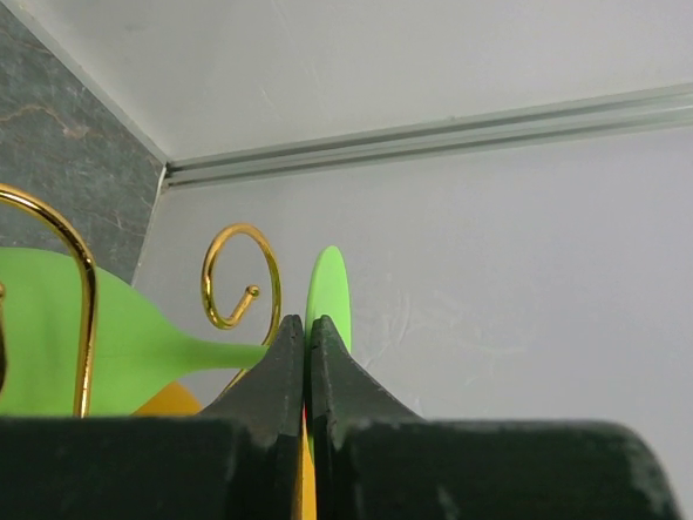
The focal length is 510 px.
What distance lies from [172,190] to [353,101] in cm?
28.1

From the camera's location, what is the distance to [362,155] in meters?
0.61

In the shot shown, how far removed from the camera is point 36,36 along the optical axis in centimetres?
48.6

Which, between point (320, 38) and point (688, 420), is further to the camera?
point (320, 38)

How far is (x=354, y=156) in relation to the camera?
0.62 m

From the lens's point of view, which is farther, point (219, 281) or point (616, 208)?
point (219, 281)

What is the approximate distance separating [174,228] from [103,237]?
113 mm

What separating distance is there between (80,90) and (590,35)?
51.6 cm

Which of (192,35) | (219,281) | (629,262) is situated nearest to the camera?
(629,262)

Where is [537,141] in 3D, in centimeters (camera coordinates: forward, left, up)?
(56.0, -20.5, 12.7)

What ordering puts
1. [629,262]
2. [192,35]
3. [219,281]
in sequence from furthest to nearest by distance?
[219,281] > [192,35] > [629,262]

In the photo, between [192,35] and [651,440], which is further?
[192,35]

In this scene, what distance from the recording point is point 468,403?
46.1cm

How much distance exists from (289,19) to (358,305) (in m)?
0.29

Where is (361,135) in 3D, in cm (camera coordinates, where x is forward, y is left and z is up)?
(61.6, -1.7, 15.0)

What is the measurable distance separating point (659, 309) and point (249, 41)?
458 millimetres

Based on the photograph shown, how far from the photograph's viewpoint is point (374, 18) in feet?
1.57

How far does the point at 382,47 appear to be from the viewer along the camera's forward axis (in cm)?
50.8

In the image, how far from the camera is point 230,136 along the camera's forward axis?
25.38 inches

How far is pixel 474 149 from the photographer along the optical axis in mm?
582

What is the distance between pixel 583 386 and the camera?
17.32 inches

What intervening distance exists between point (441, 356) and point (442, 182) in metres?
0.20

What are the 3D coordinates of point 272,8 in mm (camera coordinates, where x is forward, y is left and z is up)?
(477, 71, 238)
